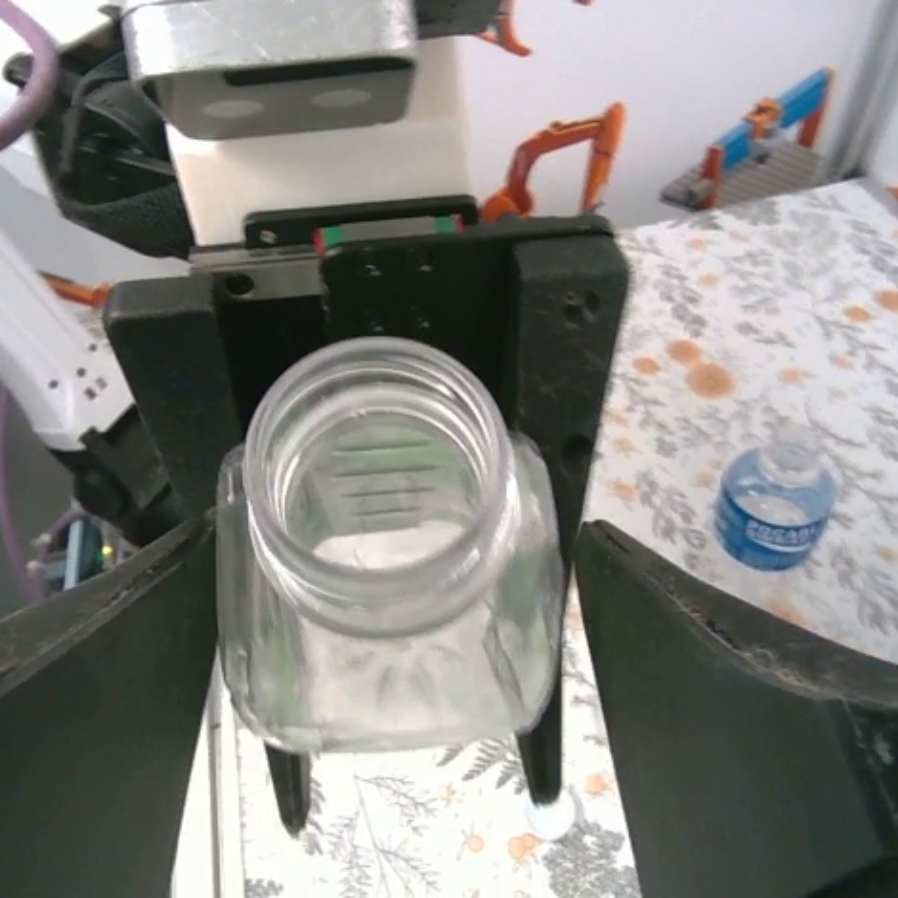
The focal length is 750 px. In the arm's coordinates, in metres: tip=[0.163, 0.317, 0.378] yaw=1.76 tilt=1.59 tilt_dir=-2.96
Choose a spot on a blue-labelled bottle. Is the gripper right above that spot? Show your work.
Blue-labelled bottle: at (774, 501)
Where the gripper would land: (472, 893)
Gap right in the picture ~ 0.183 m
Gap up in the picture ~ 0.165 m
Picture right, in the arm's axes = (cos(yaw), sin(yaw)) = (cos(1.76), sin(1.76)) = (-0.188, 0.982)
Picture up, in the arm's axes = (-sin(yaw), cos(yaw)) = (-0.982, -0.188)
Move = gap right * picture right + gap up * picture up = 0.183 * (-0.188, 0.982) + 0.165 * (-0.982, -0.188) = (-0.196, 0.149) m
Target = tip + move = (0.163, 0.317) + (-0.196, 0.149) = (-0.033, 0.466) m
Distance to move = sqrt((-0.196)**2 + 0.149**2) = 0.246 m
Lined up (within 0.02 m)? 0.246 >= 0.02, so no
